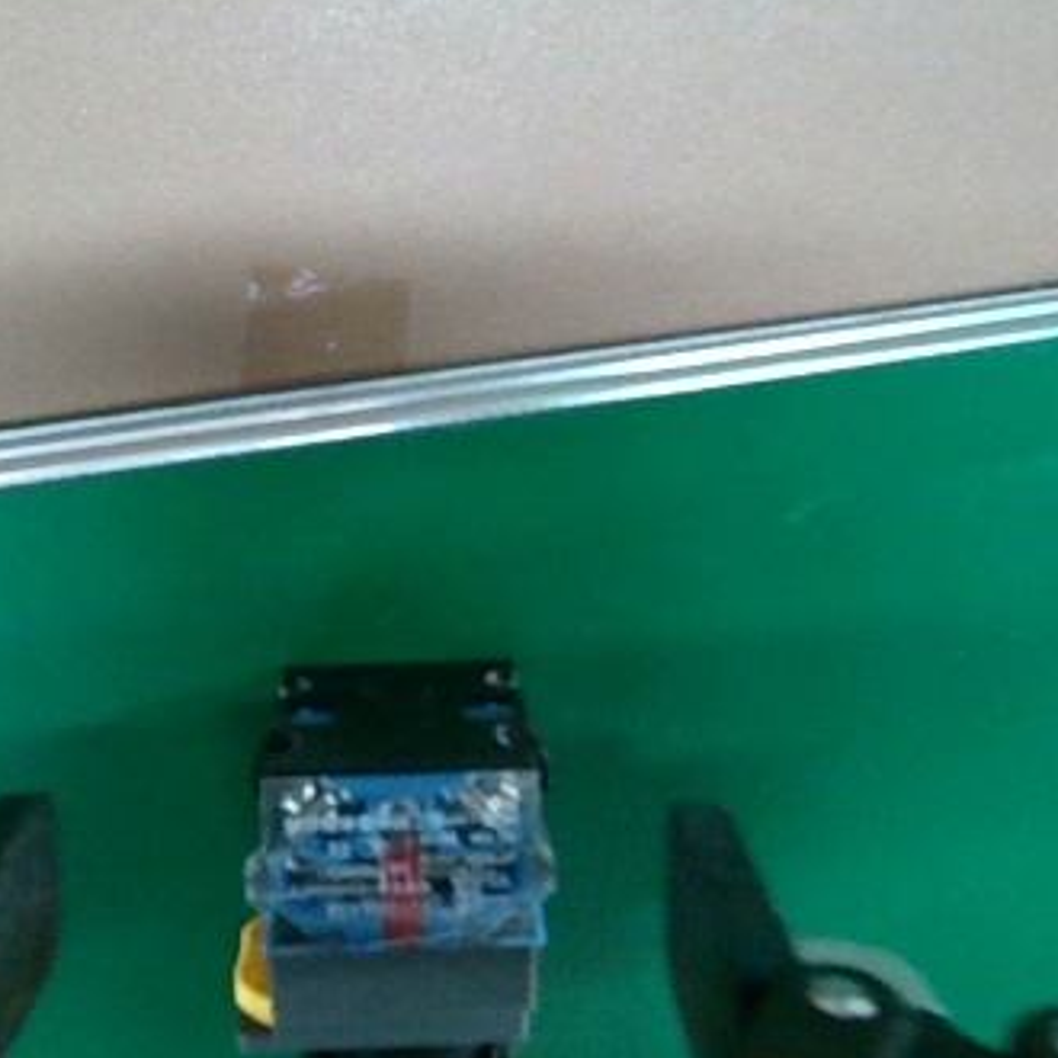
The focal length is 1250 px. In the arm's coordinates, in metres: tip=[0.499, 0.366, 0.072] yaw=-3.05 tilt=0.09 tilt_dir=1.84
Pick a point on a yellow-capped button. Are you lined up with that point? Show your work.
Yellow-capped button: at (392, 860)
Where the gripper would land: (372, 851)
Gap right in the image ≈ 0.003 m
Gap up in the image ≈ 0.013 m
Image right, in the arm's axes = (cos(yaw), sin(yaw)) = (cos(-3.05), sin(-3.05)) = (-0.996, -0.091)
Image up, in the arm's axes = (-sin(yaw), cos(yaw)) = (0.091, -0.996)
Move = gap right × image right + gap up × image up = 0.003 × (-0.996, -0.091) + 0.013 × (0.091, -0.996) = (-0.002, -0.013) m
Goal = tip + move = (0.499, 0.366) + (-0.002, -0.013) = (0.497, 0.353) m
Distance to move = √((-0.002)² + (-0.013)²) = 0.013 m
Lined up (within 0.02 m)? 0.013 < 0.02, so yes
